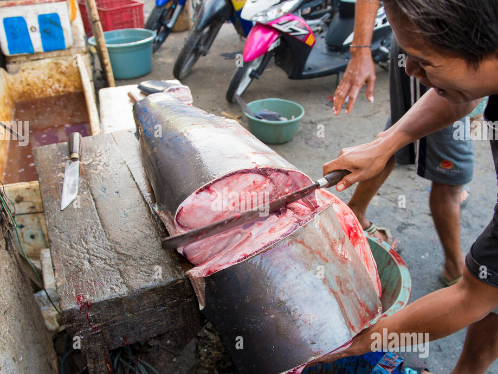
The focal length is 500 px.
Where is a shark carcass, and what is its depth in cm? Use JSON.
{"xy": [267, 256], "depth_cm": 99.5}
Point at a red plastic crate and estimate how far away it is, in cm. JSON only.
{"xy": [116, 17], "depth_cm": 374.7}
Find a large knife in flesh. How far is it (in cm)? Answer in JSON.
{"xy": [251, 214], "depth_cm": 105.1}
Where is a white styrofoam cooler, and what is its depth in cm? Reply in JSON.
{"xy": [32, 25], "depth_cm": 272.4}
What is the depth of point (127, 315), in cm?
110.4
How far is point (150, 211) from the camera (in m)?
1.306
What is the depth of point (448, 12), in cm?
81.7
